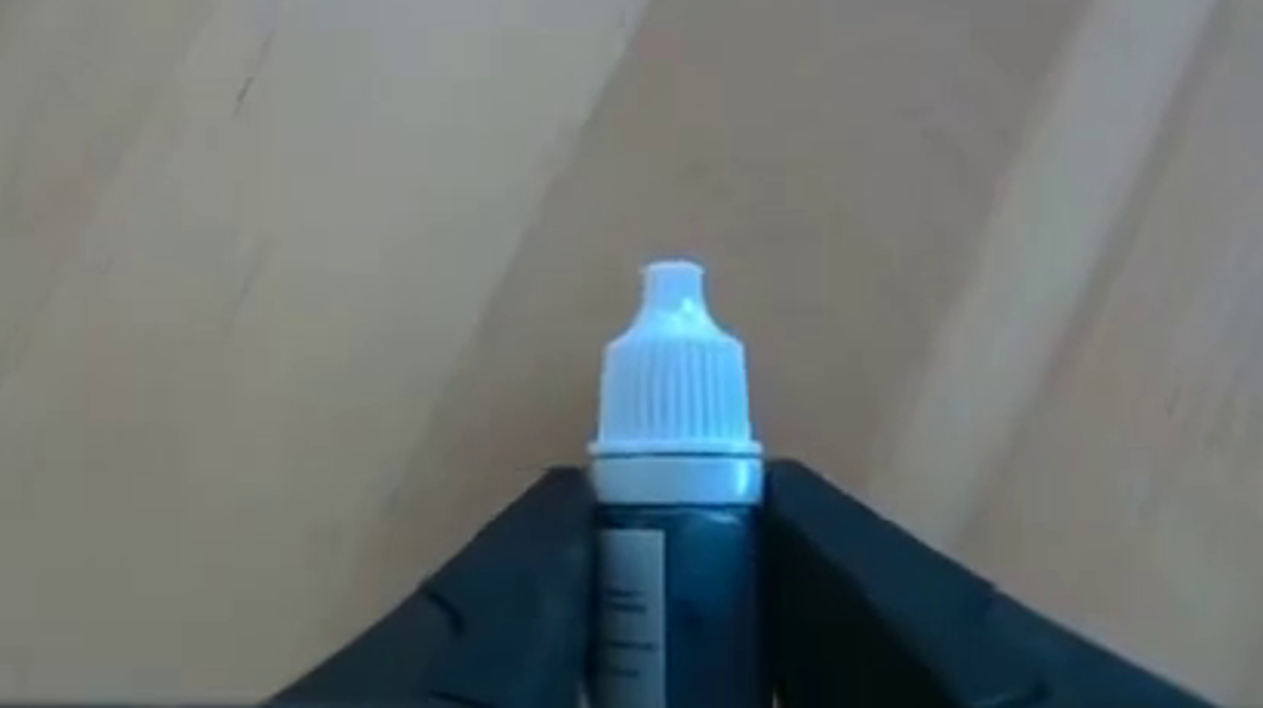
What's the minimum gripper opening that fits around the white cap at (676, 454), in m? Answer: 0.014 meters
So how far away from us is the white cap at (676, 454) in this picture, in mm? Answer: 93 millimeters
